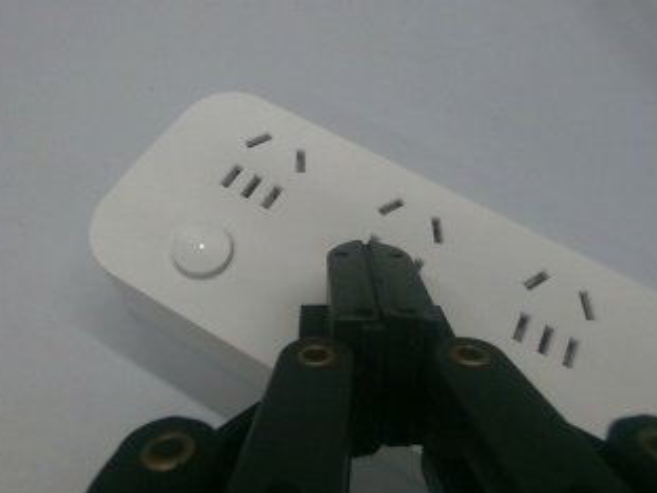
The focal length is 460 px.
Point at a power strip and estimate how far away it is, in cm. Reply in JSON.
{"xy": [310, 211], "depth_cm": 12.2}
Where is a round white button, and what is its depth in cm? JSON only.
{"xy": [203, 251], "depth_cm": 11.3}
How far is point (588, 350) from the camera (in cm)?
11.1
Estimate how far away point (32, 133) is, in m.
0.163
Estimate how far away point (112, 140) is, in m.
0.165
